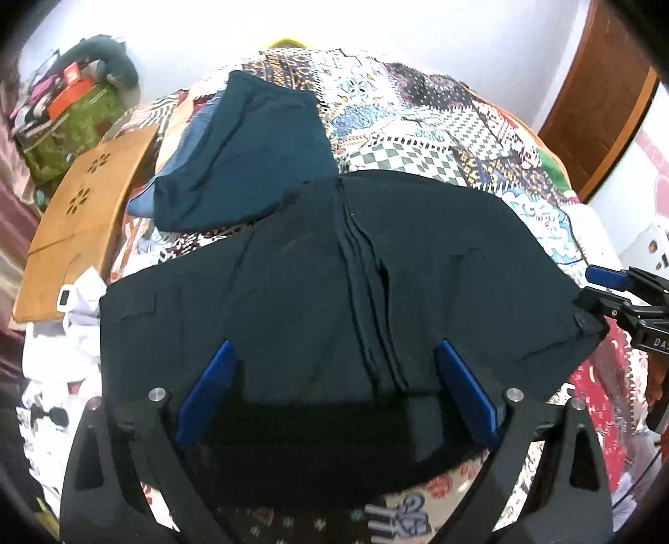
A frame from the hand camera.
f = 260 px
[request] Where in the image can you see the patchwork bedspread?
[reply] (439, 125)
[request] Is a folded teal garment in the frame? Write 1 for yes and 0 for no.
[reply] 1
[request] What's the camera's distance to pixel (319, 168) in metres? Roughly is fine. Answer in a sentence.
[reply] Looking through the camera, pixel (319, 168) is about 0.31 metres away.
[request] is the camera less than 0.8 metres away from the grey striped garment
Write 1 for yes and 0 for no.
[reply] There isn't a grey striped garment in this view.
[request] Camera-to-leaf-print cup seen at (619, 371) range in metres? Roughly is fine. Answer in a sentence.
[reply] I don't see any leaf-print cup in this image.
